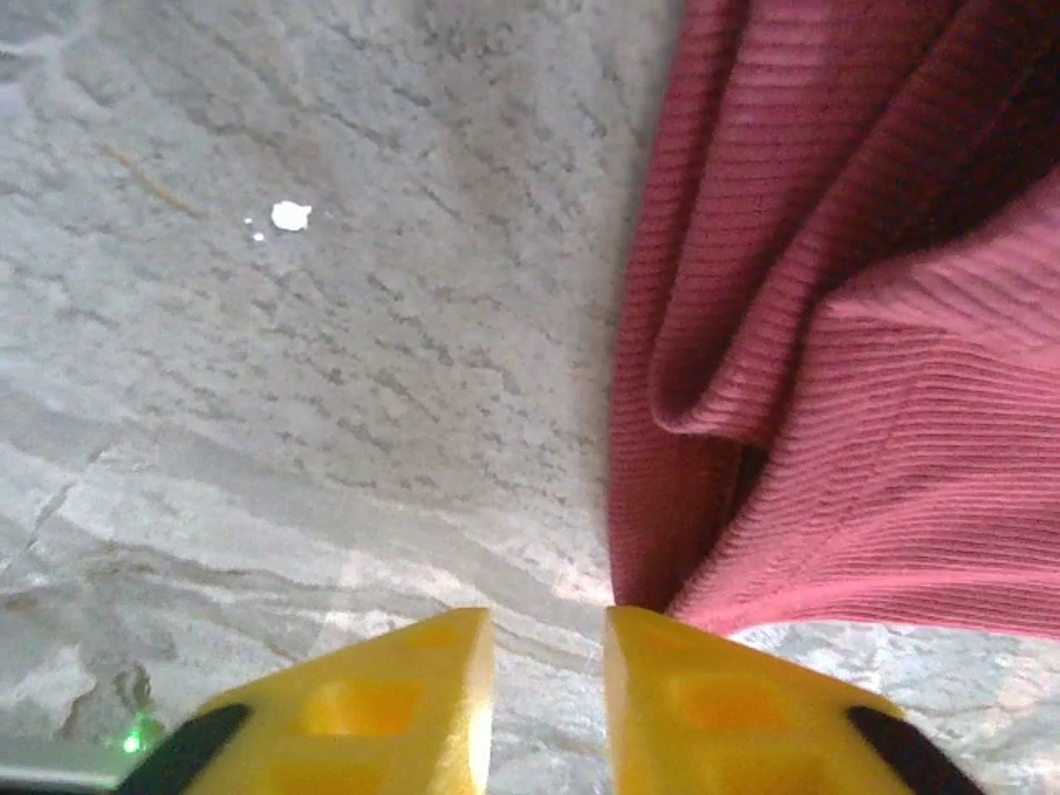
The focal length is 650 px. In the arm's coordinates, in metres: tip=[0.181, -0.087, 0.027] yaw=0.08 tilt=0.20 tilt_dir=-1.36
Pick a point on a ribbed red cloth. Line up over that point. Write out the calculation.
Ribbed red cloth: pixel (837, 396)
Going straight down, the gripper lands at: (543, 538)
Offset right in the image ~ 0.033 m
Offset up in the image ~ 0.040 m
Image right, in the arm's axes = (cos(yaw), sin(yaw)) = (cos(0.08), sin(0.08)) = (0.997, 0.080)
Image up, in the arm's axes = (-sin(yaw), cos(yaw)) = (-0.080, 0.997)
Move = offset right * image right + offset up * image up = 0.033 * (0.997, 0.080) + 0.040 * (-0.080, 0.997) = (0.030, 0.043) m
Goal = tip + move = (0.181, -0.087) + (0.030, 0.043) = (0.211, -0.044) m
Length of the move = sqrt(0.030**2 + 0.043**2) = 0.052 m
Lined up to begin with (within 0.02 m)? 0.052 >= 0.02, so no
